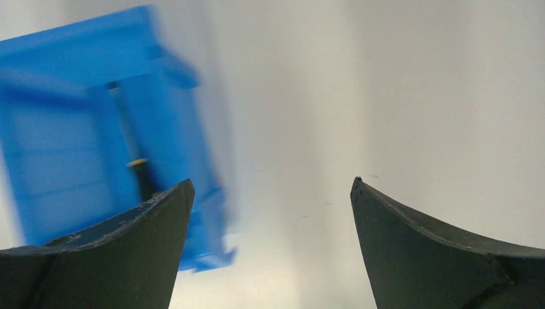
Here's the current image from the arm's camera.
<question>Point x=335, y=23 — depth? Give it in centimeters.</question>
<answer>31.5cm.</answer>
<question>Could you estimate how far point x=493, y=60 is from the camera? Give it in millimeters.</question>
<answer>313mm.</answer>
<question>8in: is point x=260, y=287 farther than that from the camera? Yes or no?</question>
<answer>Yes.</answer>
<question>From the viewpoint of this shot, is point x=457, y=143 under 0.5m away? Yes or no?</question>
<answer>Yes.</answer>
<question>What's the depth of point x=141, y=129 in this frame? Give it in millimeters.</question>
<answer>327mm.</answer>
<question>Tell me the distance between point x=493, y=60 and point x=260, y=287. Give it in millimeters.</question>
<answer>379mm.</answer>
